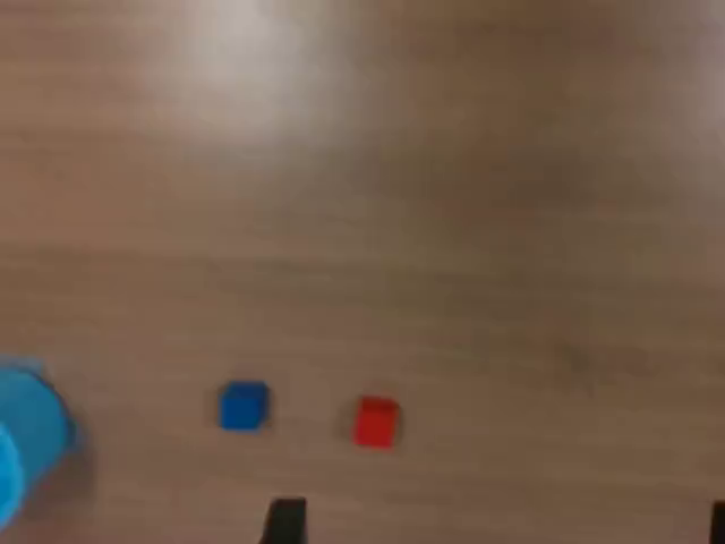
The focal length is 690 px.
Q: Do you know how wide the red cube is?
A: 1.0 in
